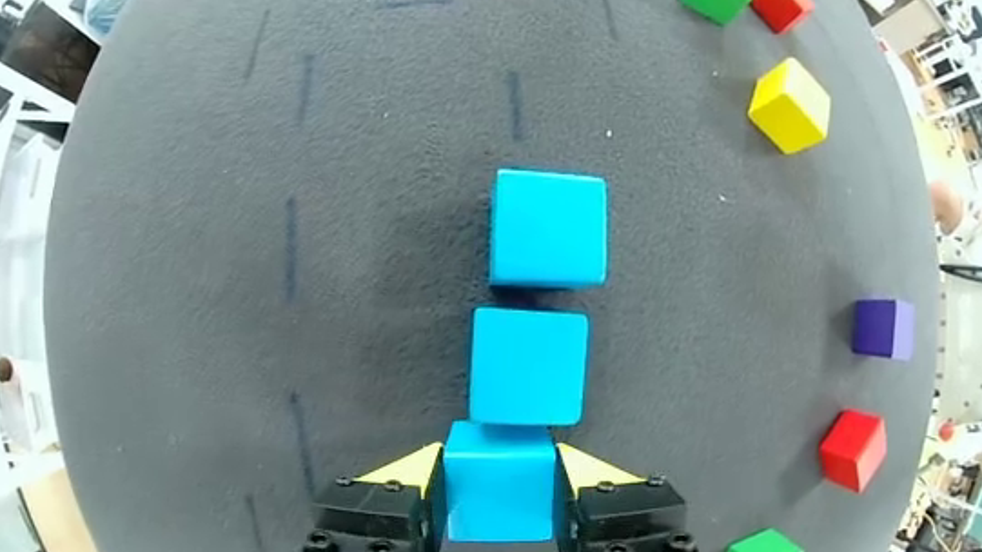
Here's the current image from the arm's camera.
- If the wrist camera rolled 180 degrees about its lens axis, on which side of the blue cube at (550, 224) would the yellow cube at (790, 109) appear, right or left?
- left
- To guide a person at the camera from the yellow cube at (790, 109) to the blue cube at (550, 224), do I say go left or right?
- left
